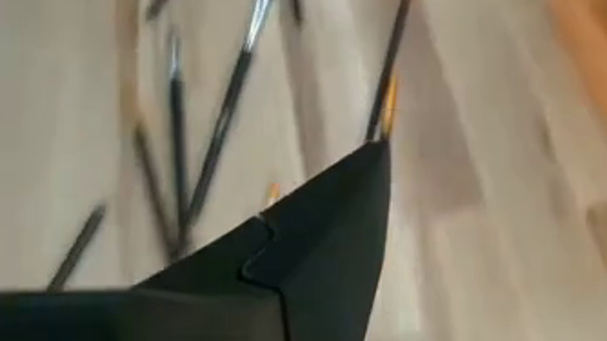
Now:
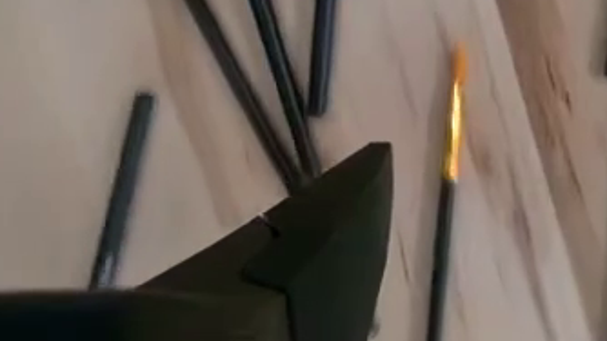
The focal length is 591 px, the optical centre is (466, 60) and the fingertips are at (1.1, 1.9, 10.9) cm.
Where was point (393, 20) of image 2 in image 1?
[244, 170]
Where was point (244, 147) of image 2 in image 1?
[148, 237]
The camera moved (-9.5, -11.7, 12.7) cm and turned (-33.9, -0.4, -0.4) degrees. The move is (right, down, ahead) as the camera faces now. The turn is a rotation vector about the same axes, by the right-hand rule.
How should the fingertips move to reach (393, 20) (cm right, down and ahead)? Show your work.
Same point in image 1: (244, 170)
Lens distortion: small
Corrected for the turn = (244, 170) rotated by (33.9, 0.4, 0.4) degrees = (234, -197)
Shift in y = -197 - 20 = -217 px
Pixels from centre = -197 - 60 = -257 px
Depth = (focal length × move down - pixels from centre × move ahead) / shift = (591 × (-11.7) - (-257) × 12.7) / (-217) = (-6914.7 - (-3263.9)) / (-217) = -3650.8 / (-217) = 16.8 cm
Right of the camera = (x - centre x) × depth / focal length = (393 - 466) × 16.8 / 591 = -2.1 cm
Down from the camera = (y - centre y) × depth / focal length = (20 - 60) × 16.8 / 591 = -1.1 cm
Offset = (right, down, depth) - fingertips = (-2.1, -1.1, 16.8) - (1.1, 1.9, 10.9) = (-3.2, -3.0, 5.9) cm
Is that point where the fingertips would close? no
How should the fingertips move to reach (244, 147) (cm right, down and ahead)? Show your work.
Same point in image 1: (148, 237)
Lens distortion: small
Corrected for the turn = (148, 237) rotated by (33.9, 0.4, 0.4) degrees = (152, -126)
Shift in y = -126 - 147 = -273 px
Pixels from centre = -126 - 60 = -186 px
Depth = (focal length × move down - pixels from centre × move ahead) / shift = (591 × (-11.7) - (-186) × 12.7) / (-273) = (-6914.7 - (-2362.2)) / (-273) = -4552.5 / (-273) = 16.7 cm
Right of the camera = (x - centre x) × depth / focal length = (244 - 466) × 16.7 / 591 = -6.3 cm
Down from the camera = (y - centre y) × depth / focal length = (147 - 60) × 16.7 / 591 = 2.5 cm
Offset = (right, down, depth) - fingertips = (-6.3, 2.5, 16.7) - (1.1, 1.9, 10.9) = (-7.4, 0.6, 5.8) cm
Is that point where the fingertips would close? no
